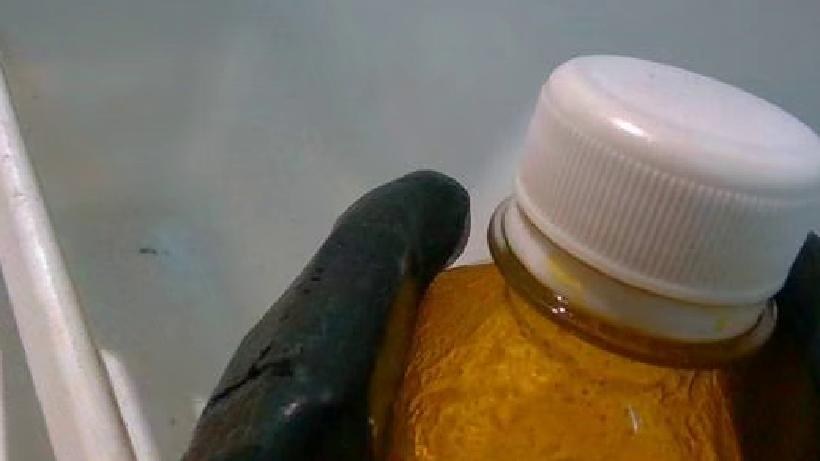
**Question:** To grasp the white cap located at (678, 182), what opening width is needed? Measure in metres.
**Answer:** 0.031 m.

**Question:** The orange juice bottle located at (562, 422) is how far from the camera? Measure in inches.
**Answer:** 2.4 in.

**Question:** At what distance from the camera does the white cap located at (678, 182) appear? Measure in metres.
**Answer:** 0.059 m.

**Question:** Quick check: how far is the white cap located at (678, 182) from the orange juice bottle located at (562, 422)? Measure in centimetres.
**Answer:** 2.6 cm.

